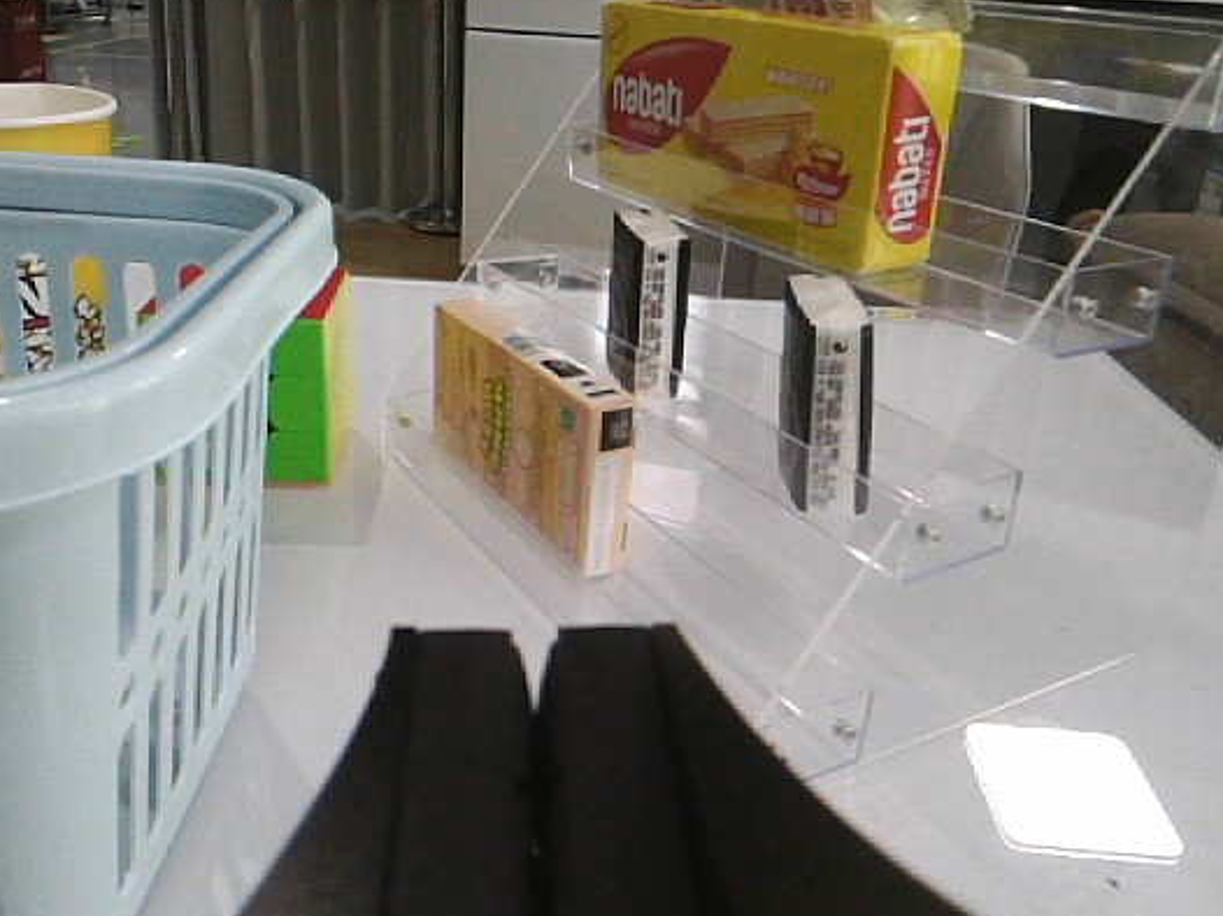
Prompt: How long is the tissue at (824, 396) physically?
a. 8.3 centimeters b. 4.7 centimeters
Response: a. 8.3 centimeters

Prompt: Can you tell how far the tissue at (824, 396) is from the camera?
a. 39.3 centimeters b. 77.1 centimeters
Response: a. 39.3 centimeters

